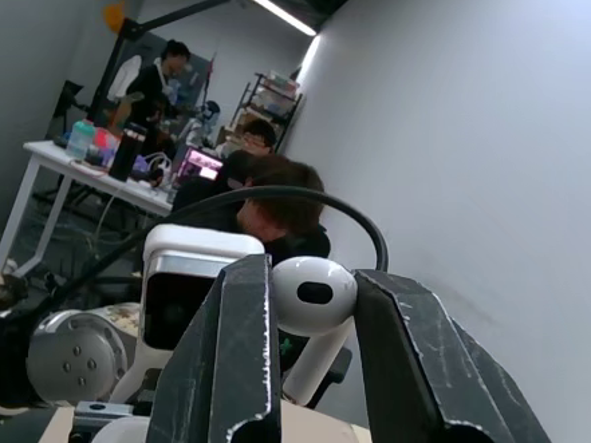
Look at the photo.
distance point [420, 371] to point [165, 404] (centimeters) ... 3.1
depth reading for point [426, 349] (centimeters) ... 6.8
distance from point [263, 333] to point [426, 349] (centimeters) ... 2.1
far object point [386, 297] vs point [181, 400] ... point [386, 297]
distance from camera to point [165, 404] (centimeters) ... 6.1
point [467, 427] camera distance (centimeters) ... 5.9
